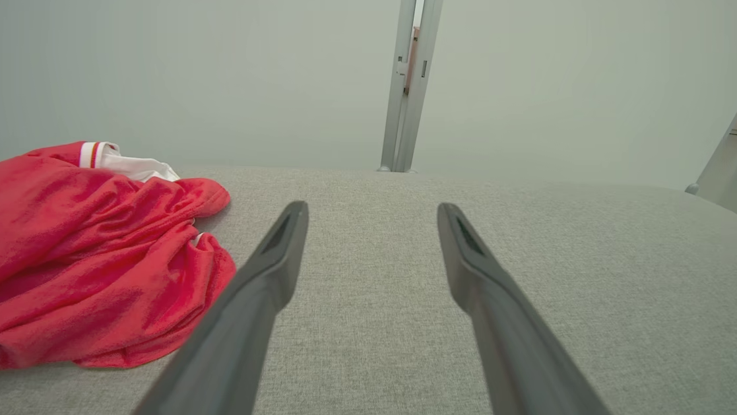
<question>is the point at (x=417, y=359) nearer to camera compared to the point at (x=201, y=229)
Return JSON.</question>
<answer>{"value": true}</answer>
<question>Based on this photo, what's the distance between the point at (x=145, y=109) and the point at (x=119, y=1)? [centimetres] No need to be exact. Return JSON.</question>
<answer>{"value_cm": 21}</answer>
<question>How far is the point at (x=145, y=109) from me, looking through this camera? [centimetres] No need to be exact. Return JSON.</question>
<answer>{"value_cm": 67}</answer>
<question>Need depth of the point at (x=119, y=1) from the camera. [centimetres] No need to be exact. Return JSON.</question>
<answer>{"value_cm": 57}</answer>
